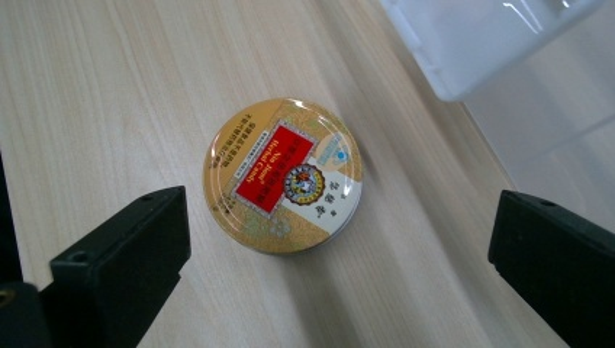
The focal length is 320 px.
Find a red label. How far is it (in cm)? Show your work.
Pixel: (287, 148)
Edge pixels: (252, 202), (298, 133)
Apparent size = sqrt((298 - 252)^2 + (202 - 133)^2) = 83 px
True size ≈ 3.6 cm
Depth = focal length * true size / apparent size = 320 * 3.6 / 83 = 13.9 cm
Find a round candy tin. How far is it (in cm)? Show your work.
Pixel: (283, 170)
Edge pixels: (203, 176), (360, 176)
Apparent size = 360 - 203 = 157 px
True size ≈ 6.8 cm
Depth = focal length * true size / apparent size = 320 * 6.8 / 157 = 13.9 cm
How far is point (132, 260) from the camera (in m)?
0.064
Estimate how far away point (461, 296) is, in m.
0.142
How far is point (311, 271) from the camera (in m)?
0.148
